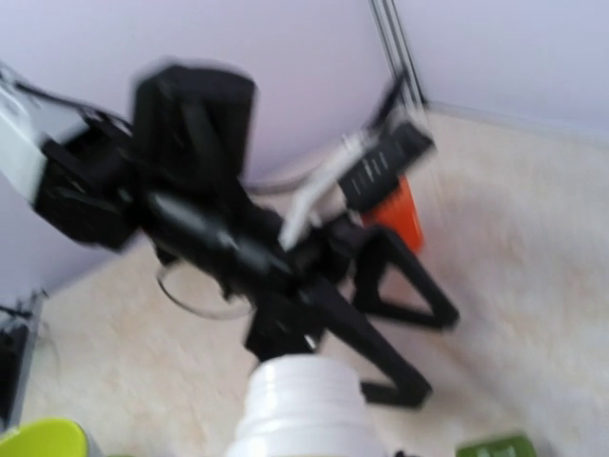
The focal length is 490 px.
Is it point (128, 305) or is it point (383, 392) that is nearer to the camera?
point (383, 392)

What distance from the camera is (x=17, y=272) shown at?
28.68 inches

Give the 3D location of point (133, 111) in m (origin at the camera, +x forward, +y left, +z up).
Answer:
(0.276, 0.099, 0.069)

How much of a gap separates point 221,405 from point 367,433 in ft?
1.043

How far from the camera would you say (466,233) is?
18.22 inches

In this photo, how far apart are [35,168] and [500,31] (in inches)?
23.67

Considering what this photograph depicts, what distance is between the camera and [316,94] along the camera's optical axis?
2.729 feet

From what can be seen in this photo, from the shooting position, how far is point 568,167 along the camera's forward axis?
1.631ft

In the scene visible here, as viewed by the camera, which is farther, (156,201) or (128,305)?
(128,305)

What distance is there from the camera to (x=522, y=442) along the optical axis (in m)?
0.232

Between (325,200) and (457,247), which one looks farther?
(457,247)

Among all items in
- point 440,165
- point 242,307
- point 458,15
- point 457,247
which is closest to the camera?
point 457,247

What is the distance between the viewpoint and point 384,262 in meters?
0.326

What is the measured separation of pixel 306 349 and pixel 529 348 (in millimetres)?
179

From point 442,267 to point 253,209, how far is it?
21.1cm

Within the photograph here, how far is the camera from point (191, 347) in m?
0.465

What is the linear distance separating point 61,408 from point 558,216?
0.524 m

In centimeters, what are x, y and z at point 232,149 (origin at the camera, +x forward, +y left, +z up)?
(27.6, 3.9, 4.6)

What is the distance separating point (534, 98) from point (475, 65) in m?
0.120

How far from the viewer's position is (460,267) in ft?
1.391

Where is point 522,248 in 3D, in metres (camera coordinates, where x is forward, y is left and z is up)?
(0.410, -0.199, -0.018)

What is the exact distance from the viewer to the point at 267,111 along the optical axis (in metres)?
0.809

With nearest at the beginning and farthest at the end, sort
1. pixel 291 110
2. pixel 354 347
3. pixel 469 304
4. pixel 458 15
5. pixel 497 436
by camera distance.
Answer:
1. pixel 354 347
2. pixel 497 436
3. pixel 469 304
4. pixel 458 15
5. pixel 291 110
